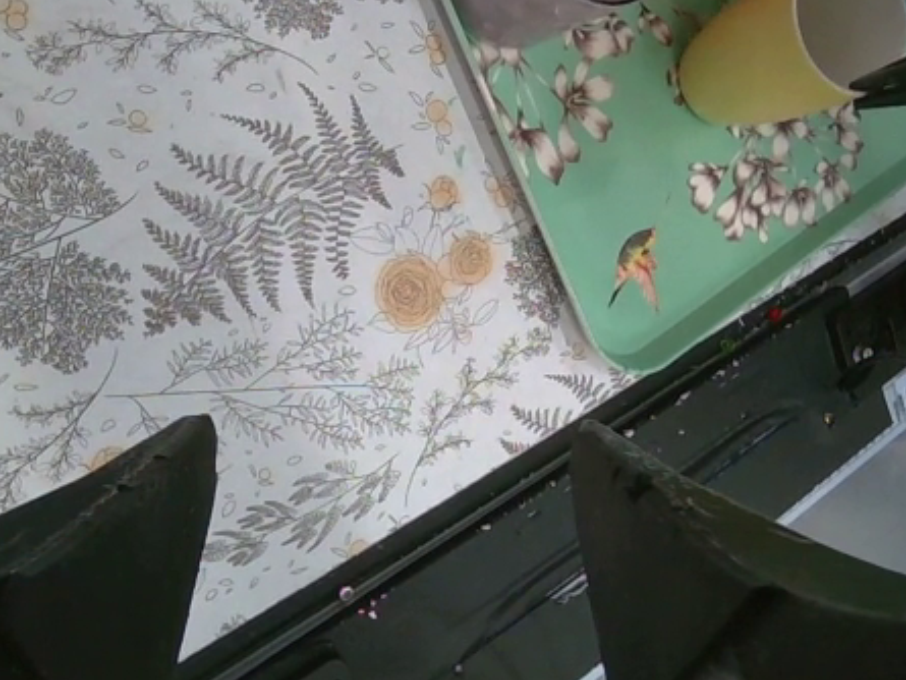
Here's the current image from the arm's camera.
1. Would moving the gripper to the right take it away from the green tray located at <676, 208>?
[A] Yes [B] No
B
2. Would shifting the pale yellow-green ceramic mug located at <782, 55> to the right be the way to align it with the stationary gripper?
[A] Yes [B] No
B
